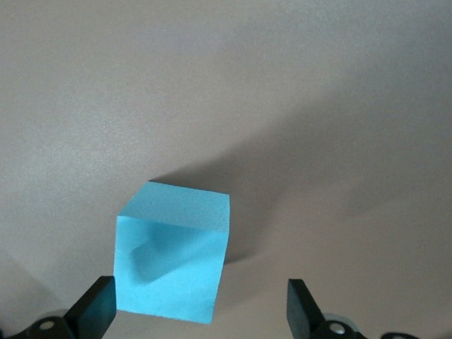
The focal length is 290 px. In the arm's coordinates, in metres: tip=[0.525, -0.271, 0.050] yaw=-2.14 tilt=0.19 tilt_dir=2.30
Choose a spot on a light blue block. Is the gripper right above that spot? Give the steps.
Light blue block: at (171, 255)
Where the gripper would land: (202, 293)
Gap right in the image ≈ -0.015 m
Gap up in the image ≈ 0.026 m
Image right, in the arm's axes = (cos(yaw), sin(yaw)) = (cos(-2.14), sin(-2.14)) = (-0.539, -0.842)
Image up, in the arm's axes = (-sin(yaw), cos(yaw)) = (0.842, -0.539)
Move = gap right × image right + gap up × image up = -0.015 × (-0.539, -0.842) + 0.026 × (0.842, -0.539) = (0.030, -0.001) m
New position = tip + move = (0.525, -0.271) + (0.030, -0.001) = (0.555, -0.272) m
Distance to move = √(0.030² + (-0.001)²) = 0.030 m
Lined up (within 0.02 m)? 0.030 ≥ 0.02, so no
